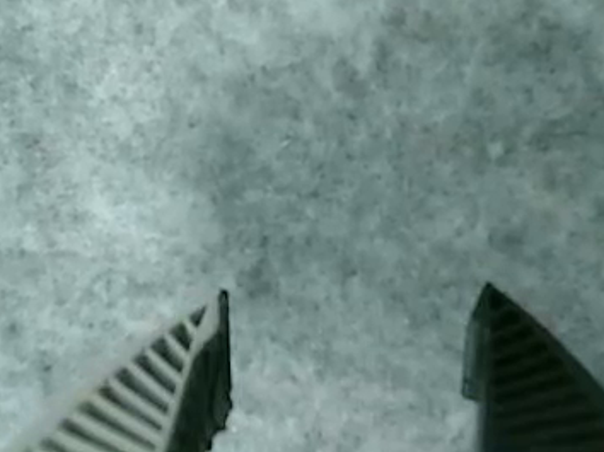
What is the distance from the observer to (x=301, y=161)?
0.456 ft

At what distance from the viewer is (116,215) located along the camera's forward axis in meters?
0.144

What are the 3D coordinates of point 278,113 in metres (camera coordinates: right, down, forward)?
(-0.004, -0.020, 0.138)

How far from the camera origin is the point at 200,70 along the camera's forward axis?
137 mm

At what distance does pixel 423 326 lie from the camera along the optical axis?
0.144 metres

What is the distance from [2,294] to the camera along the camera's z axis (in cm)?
14.9

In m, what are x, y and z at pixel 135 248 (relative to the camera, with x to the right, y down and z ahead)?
(-0.031, 0.004, 0.145)

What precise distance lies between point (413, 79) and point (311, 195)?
0.028 meters

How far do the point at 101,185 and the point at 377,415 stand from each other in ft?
0.221

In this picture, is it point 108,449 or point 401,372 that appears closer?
point 108,449

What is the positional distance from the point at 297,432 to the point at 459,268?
0.044 m

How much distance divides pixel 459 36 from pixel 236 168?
1.80 inches

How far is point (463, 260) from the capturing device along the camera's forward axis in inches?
5.54

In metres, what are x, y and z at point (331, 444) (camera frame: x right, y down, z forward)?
(0.006, 0.041, 0.151)

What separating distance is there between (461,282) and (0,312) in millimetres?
87

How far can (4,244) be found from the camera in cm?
14.6

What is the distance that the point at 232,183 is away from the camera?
14.1 cm

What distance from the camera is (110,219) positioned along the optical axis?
144 millimetres

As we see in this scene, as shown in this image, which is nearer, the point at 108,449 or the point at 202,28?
the point at 108,449

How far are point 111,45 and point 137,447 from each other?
7.5cm
